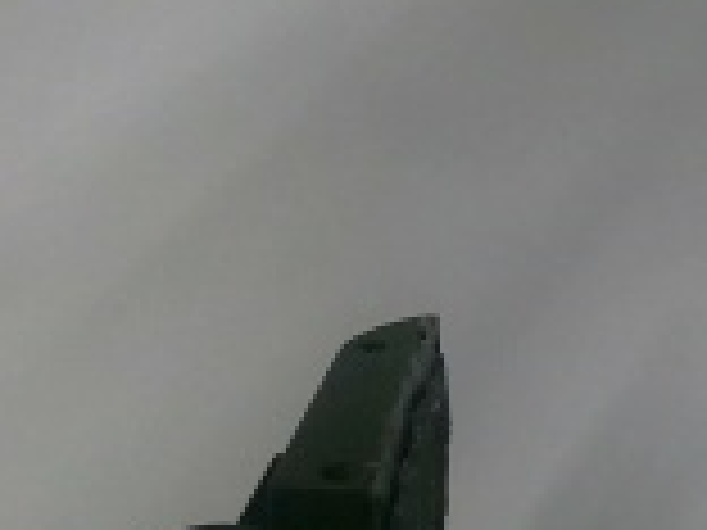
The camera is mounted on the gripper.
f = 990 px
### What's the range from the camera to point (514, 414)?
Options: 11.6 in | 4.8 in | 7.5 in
7.5 in

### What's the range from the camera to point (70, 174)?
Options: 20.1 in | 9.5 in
9.5 in

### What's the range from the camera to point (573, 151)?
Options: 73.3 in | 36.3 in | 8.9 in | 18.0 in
8.9 in

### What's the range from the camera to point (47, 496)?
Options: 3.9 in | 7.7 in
7.7 in

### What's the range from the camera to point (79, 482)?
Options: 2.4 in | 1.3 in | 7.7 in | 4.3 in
7.7 in

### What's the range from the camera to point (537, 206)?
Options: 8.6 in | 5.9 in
8.6 in

